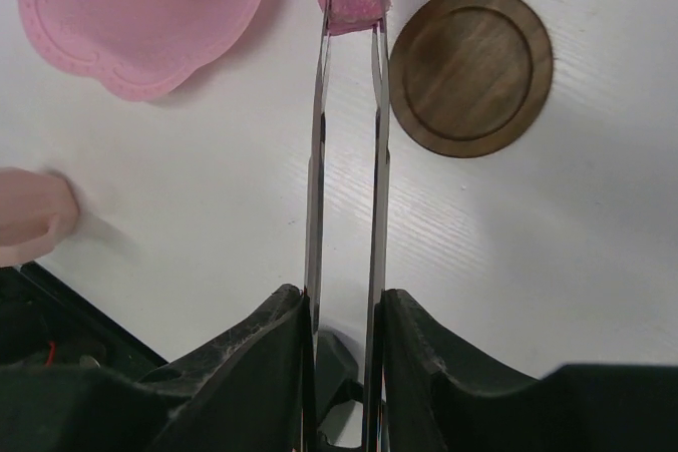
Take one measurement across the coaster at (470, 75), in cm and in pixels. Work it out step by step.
Actual span ≈ 8.7 cm
Edges: (390, 79), (552, 79)
Apparent span = 552 - 390 = 162 px
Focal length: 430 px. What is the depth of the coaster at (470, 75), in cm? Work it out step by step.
Distance = focal length · actual span / apparent span = 430 · 8.7 / 162 = 23.1 cm
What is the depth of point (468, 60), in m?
0.23
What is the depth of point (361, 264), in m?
0.30
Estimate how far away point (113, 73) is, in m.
0.32
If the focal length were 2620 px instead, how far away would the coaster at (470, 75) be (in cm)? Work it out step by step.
Distance = focal length · actual span / apparent span = 2620 · 8.7 / 162 = 140.7 cm
